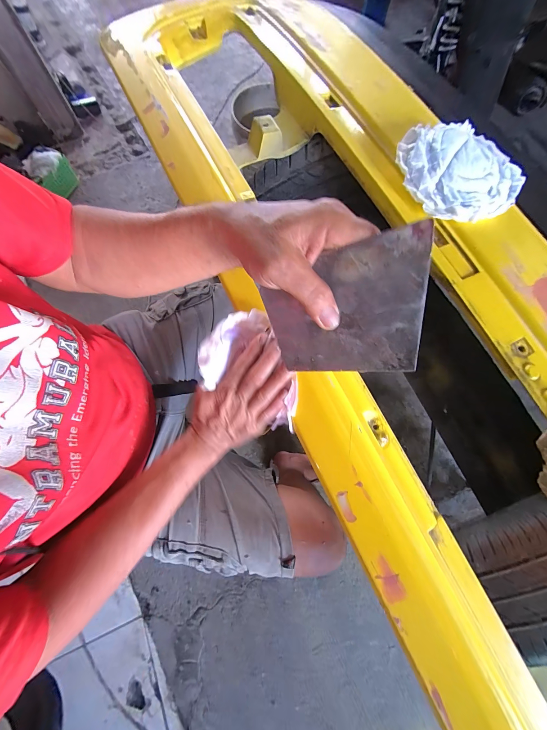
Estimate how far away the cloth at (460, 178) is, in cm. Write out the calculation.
Opposite edges: (400, 170), (522, 170)
Actual size ≈ 18.6 cm
Apparent size = 522 - 400 = 122 px
Focal length ≈ 260 px
Distance from the camera = focal length × actual size / apparent size = 260 × 18.6 / 122 = 39.6 cm
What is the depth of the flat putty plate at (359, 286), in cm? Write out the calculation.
Opposite edges: (258, 291), (426, 291)
Actual size ≈ 13.6 cm
Apparent size = 426 - 258 = 168 px
Distance from the camera = focal length × actual size / apparent size = 260 × 13.6 / 168 = 21.0 cm
